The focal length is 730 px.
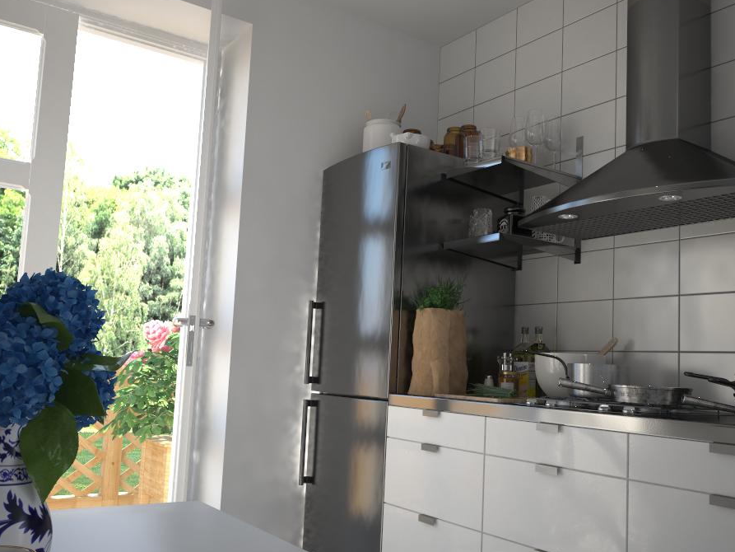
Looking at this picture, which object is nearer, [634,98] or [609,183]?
[609,183]

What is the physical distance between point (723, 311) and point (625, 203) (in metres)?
0.50

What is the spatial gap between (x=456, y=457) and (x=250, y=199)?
1405 mm

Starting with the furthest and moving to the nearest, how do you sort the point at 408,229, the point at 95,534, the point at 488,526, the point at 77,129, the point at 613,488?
the point at 77,129
the point at 408,229
the point at 488,526
the point at 613,488
the point at 95,534

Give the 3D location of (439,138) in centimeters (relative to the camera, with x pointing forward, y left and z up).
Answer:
(368, -36, 69)

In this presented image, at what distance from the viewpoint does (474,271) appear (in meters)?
2.99

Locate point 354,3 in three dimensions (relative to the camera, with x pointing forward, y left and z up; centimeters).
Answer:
(336, 6, 124)

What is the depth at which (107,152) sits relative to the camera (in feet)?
38.7

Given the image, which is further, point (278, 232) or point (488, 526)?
point (278, 232)

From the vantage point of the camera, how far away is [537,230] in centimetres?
271

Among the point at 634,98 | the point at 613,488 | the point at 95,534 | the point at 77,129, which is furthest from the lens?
the point at 77,129

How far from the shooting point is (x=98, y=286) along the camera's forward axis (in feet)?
37.9

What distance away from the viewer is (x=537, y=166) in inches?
109

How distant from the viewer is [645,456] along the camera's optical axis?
1.79m

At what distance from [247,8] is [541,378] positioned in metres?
1.97

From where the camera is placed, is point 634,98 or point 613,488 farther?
point 634,98

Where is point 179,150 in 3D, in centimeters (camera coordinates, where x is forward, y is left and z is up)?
(1223, 314, 209)

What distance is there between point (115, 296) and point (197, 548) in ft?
36.9

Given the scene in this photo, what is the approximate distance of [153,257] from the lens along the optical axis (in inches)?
468

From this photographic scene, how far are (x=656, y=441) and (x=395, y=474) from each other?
3.55 ft

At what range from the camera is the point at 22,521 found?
2.52 ft

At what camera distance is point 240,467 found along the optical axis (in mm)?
2964

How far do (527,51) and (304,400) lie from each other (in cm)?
181
